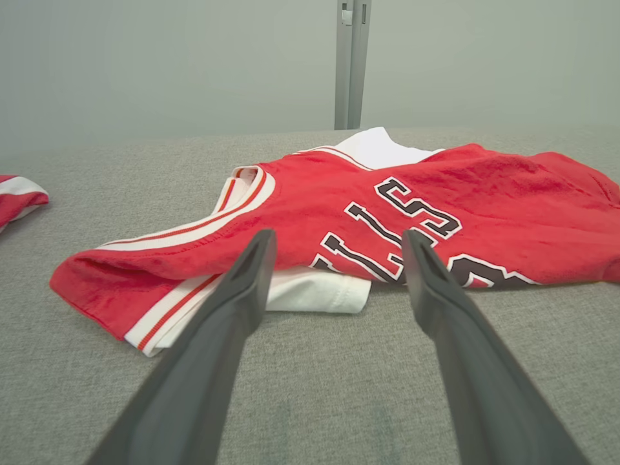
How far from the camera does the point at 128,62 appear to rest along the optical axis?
2.013 ft

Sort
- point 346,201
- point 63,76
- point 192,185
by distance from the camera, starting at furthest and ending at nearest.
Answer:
point 63,76, point 192,185, point 346,201

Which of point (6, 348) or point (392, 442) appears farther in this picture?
point (6, 348)

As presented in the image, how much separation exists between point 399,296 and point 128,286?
0.16 meters

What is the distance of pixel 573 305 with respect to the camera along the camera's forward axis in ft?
0.65

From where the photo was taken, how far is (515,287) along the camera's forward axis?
0.679 feet

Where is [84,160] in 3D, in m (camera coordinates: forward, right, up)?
(0.364, -0.256, 0.082)

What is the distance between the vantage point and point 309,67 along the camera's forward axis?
0.66m

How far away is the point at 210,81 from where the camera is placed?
651 mm

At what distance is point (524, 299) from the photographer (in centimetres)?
20.0

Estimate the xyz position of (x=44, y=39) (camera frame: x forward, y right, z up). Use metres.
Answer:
(0.572, -0.489, 0.356)

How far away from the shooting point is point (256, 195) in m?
0.24

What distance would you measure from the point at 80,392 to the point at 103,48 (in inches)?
26.20

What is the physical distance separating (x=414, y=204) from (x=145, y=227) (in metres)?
0.21

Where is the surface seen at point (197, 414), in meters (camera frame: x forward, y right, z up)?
(0.060, -0.021, -0.034)

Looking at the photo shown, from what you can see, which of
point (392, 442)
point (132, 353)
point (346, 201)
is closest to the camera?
point (392, 442)

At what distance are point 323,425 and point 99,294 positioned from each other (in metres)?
0.14

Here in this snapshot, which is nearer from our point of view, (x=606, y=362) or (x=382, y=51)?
(x=606, y=362)

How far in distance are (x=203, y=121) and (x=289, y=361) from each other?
2.147 ft

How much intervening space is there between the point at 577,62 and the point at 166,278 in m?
1.02

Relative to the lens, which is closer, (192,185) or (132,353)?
(132,353)

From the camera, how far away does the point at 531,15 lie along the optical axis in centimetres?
64.3

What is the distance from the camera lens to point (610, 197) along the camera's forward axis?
0.27 meters
